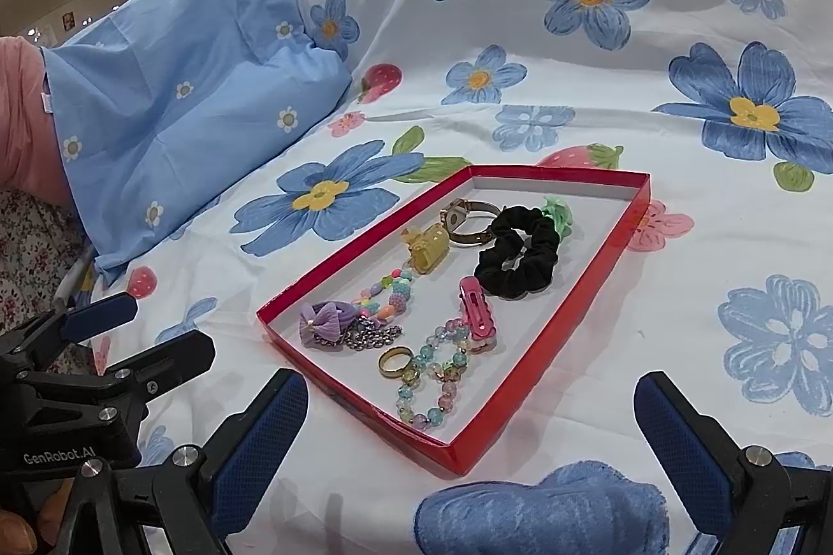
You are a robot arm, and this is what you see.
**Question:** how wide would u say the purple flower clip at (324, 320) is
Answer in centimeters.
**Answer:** Roughly 2.8 cm.

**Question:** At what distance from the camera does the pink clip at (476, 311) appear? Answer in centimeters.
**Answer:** The camera is 25.1 cm from the pink clip at (476, 311).

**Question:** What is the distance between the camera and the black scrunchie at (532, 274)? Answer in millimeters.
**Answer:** Roughly 266 mm.

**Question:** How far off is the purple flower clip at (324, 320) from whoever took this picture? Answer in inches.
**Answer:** It's 10.2 in away.

